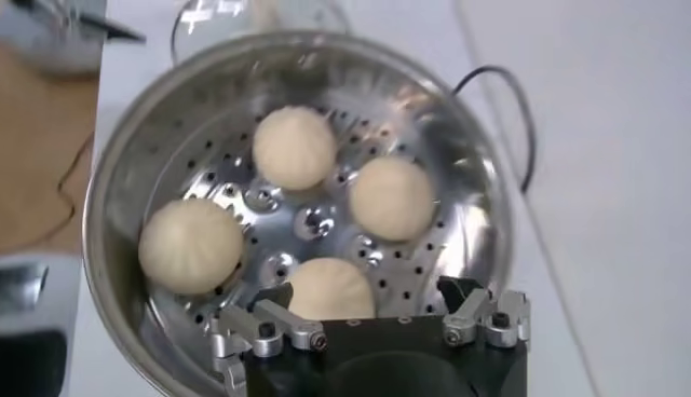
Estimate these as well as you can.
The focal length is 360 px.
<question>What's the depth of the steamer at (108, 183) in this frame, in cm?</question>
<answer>The depth is 24.3 centimeters.</answer>
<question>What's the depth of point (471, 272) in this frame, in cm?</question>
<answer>The depth is 27.9 centimeters.</answer>
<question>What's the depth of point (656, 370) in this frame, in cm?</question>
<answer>The depth is 45.4 centimeters.</answer>
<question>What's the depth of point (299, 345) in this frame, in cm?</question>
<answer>The depth is 14.4 centimeters.</answer>
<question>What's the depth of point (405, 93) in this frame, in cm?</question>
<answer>The depth is 32.4 centimeters.</answer>
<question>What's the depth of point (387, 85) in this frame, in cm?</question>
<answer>The depth is 33.1 centimeters.</answer>
